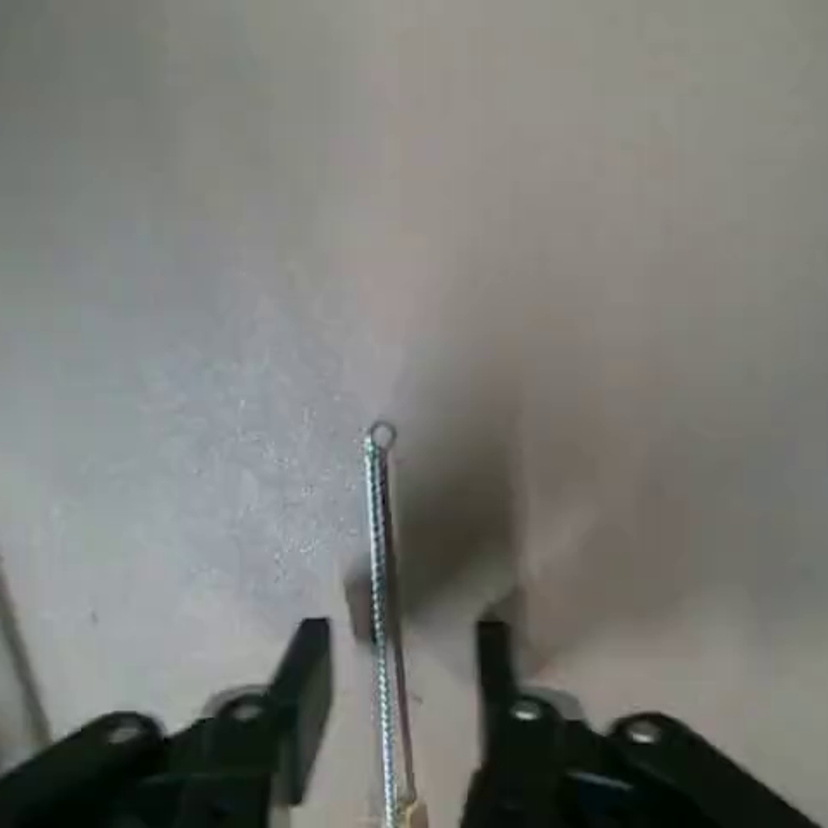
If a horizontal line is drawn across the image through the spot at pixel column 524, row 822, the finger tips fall above it.
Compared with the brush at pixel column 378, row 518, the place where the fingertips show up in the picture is lower.
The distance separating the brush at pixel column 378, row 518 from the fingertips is 1.3 in.
